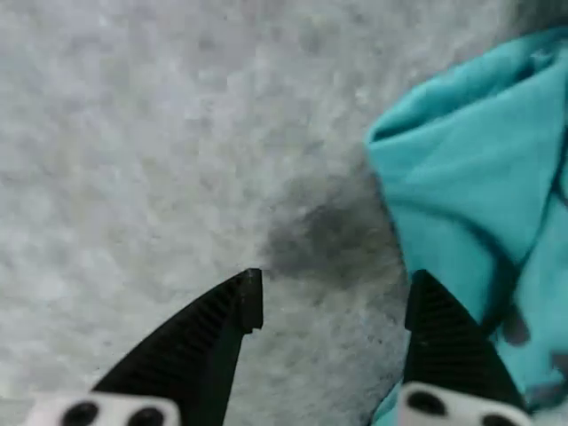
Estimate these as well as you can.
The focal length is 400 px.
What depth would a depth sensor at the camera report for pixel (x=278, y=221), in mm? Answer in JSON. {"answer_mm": 120}
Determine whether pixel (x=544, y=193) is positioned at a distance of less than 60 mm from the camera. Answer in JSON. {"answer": false}
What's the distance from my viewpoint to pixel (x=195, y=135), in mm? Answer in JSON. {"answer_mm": 109}
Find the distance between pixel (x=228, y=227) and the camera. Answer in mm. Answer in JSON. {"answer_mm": 122}
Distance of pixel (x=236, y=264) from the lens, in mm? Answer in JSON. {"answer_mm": 128}
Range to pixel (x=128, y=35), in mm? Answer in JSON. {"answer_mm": 99}
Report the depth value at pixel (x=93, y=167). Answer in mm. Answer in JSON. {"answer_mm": 115}
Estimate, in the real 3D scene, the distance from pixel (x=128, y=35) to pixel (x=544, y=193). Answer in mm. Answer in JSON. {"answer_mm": 113}
